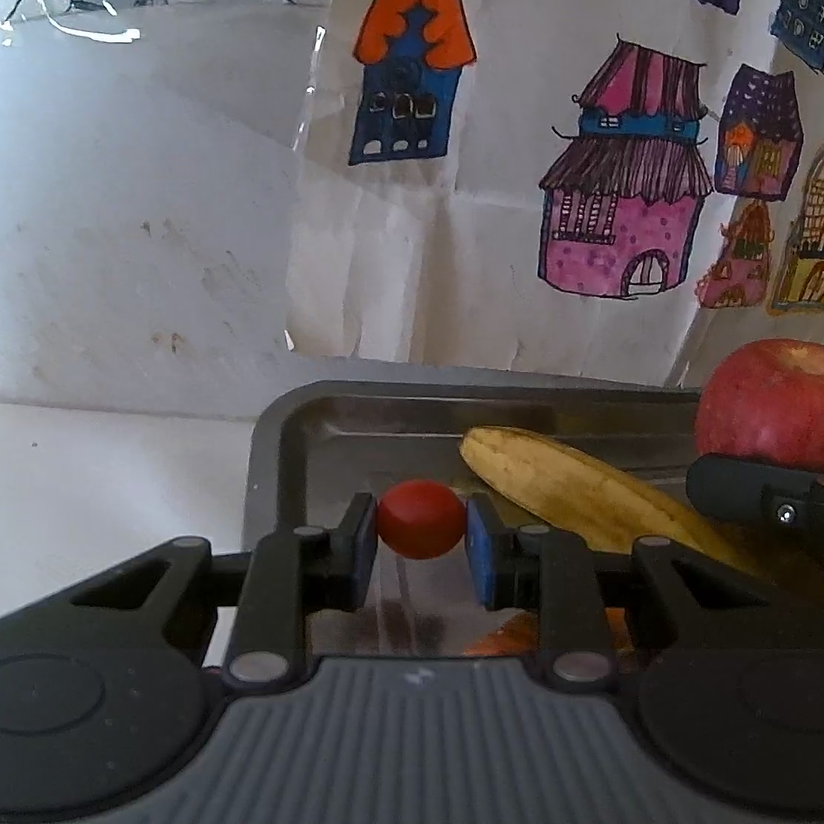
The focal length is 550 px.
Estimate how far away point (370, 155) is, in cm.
19.4
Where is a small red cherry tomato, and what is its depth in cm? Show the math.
Pixel: (419, 517)
Opposite edges: (421, 479), (421, 560)
Apparent size = 560 − 479 = 81 px
Real size ≈ 2.2 cm
Depth = focal length × real size ÷ apparent size = 550 × 2.2 ÷ 81 = 14.9 cm
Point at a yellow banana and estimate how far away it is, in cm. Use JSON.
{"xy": [572, 491], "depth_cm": 18.9}
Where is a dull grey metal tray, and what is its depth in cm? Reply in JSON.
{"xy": [298, 438], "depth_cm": 22.0}
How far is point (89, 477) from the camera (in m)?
0.19
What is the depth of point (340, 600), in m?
0.10
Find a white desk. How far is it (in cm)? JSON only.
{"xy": [83, 491], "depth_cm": 18.5}
